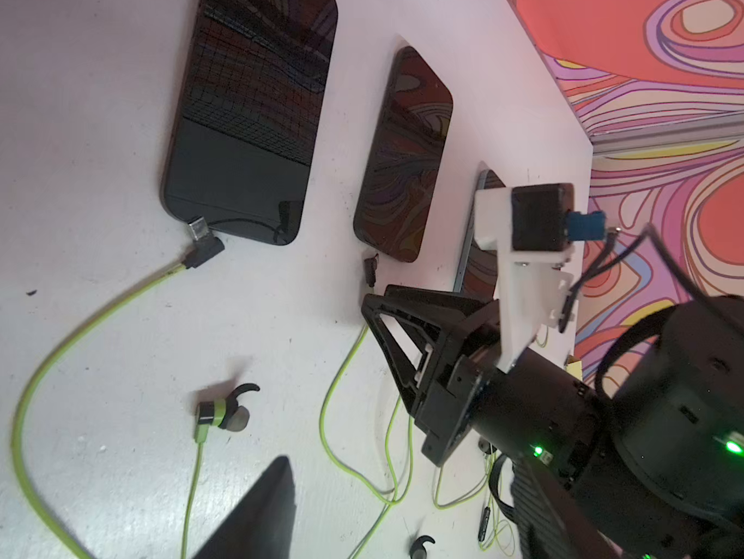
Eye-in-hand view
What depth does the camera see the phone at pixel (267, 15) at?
7.6 inches.
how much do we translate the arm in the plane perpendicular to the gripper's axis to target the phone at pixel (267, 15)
Left: 2.8 inches, up: 4.5 inches.
